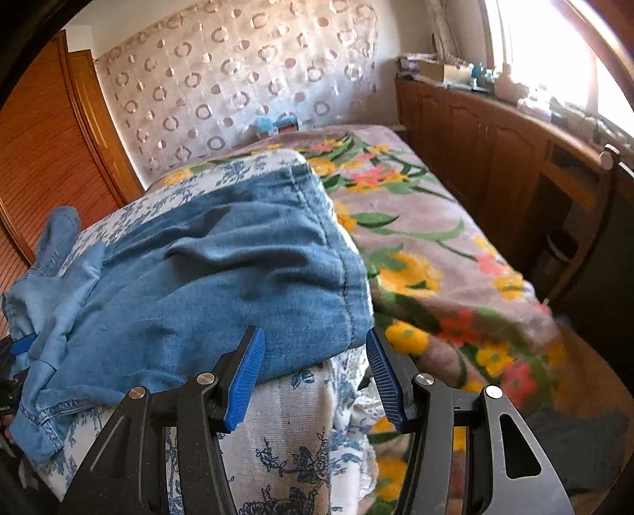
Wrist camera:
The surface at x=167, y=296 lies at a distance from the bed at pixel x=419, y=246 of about 58.1 cm.
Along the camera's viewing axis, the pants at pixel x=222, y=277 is 16.9 cm out.
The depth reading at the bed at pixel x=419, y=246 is 59.5 cm.
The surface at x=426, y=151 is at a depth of 157.2 cm.
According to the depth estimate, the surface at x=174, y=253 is 19.2 cm from the camera.
